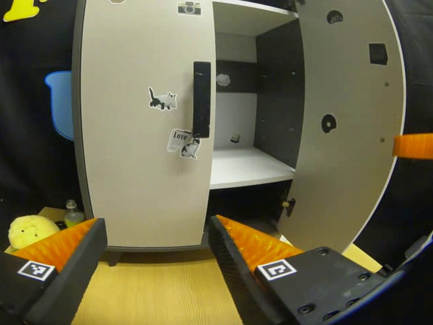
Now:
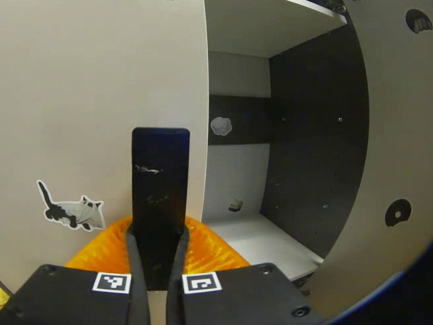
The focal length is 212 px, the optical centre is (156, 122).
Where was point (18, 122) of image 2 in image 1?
[139, 64]
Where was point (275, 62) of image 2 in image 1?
[259, 39]
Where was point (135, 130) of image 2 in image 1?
[195, 62]
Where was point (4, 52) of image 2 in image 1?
[128, 33]
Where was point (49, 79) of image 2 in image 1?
[154, 47]
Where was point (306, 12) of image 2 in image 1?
[273, 14]
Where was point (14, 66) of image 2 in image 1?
[135, 40]
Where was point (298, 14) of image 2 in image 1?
[268, 15]
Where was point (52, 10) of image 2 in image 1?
[150, 17]
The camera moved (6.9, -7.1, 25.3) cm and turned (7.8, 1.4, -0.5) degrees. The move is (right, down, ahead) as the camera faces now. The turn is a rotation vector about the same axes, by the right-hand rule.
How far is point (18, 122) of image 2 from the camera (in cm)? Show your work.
Match in image 1: (139, 64)
Lens distortion: too large to triangulate
Estimated depth ≈ 14.2 cm
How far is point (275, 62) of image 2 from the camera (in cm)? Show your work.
Match in image 1: (259, 39)
Lens distortion: too large to triangulate
Estimated depth ≈ 41.5 cm
